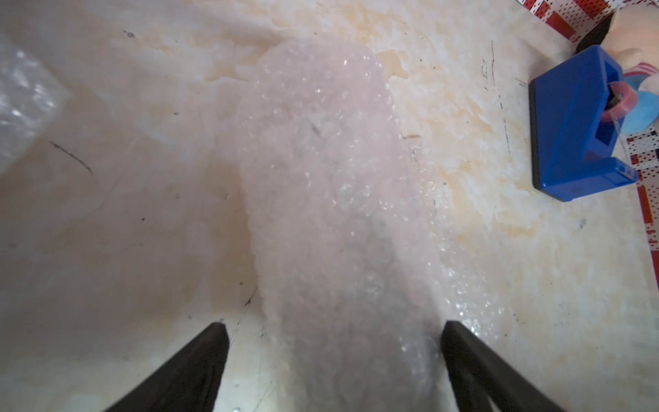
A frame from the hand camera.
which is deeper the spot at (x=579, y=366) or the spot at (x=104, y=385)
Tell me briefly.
Farther: the spot at (x=579, y=366)
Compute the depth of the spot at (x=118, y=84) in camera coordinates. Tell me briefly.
About 0.129 meters from the camera.
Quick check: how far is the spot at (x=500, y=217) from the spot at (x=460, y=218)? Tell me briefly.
About 0.059 meters apart.
